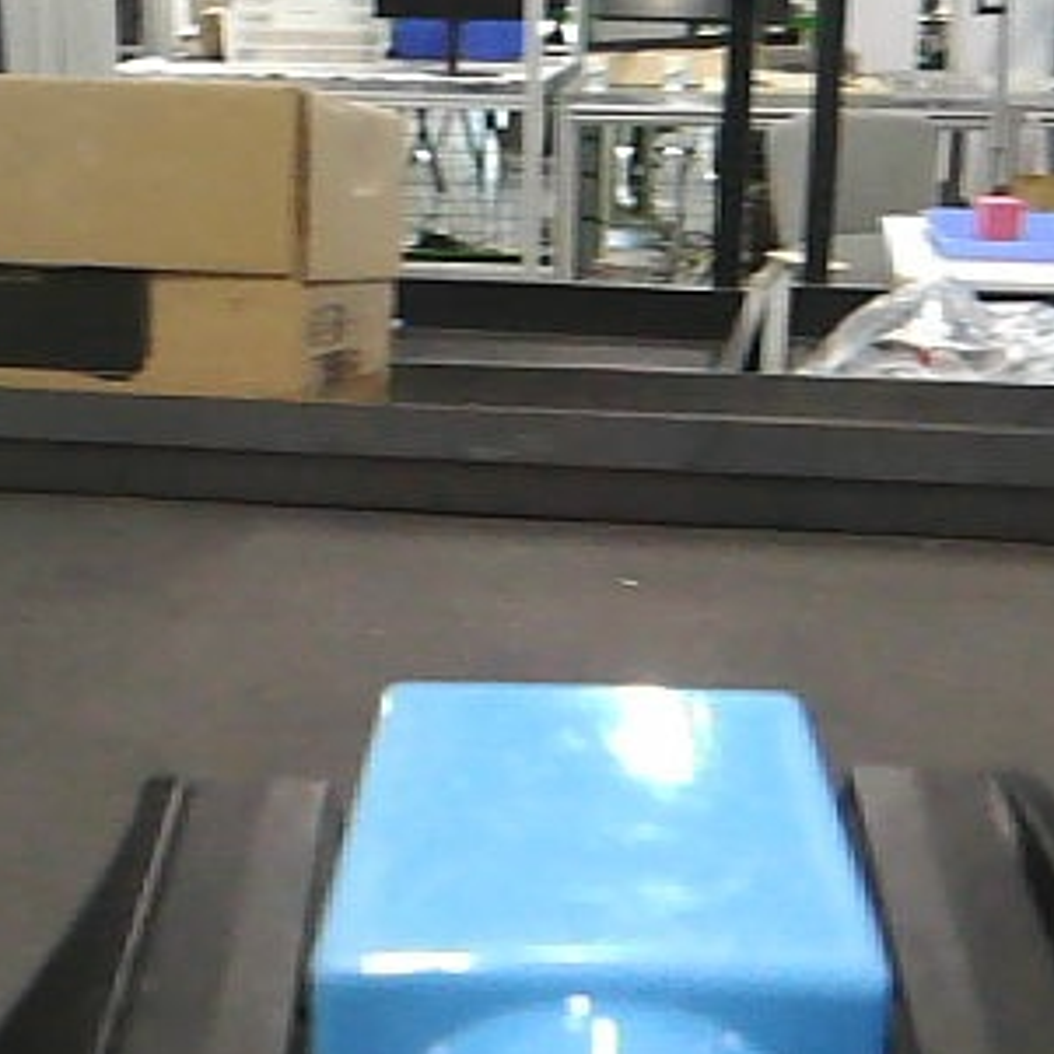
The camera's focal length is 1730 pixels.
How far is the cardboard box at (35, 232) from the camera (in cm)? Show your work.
True size ~ 20.8 cm
Edge pixels: (30, 384), (40, 83)
Apparent size = sqrt((40 - 30)**2 + (384 - 83)**2) = 301 px
Depth = focal length * true size / apparent size = 1730 * 20.8 / 301 = 119.5 cm
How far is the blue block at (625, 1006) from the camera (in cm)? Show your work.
True size ~ 2.8 cm
Edge pixels: (313, 1006), (887, 1006)
Apparent size = 887 - 313 = 574 px
Depth = focal length * true size / apparent size = 1730 * 2.8 / 574 = 8.4 cm
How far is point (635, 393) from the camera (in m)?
1.35
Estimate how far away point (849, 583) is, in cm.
105.2
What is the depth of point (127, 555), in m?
1.09
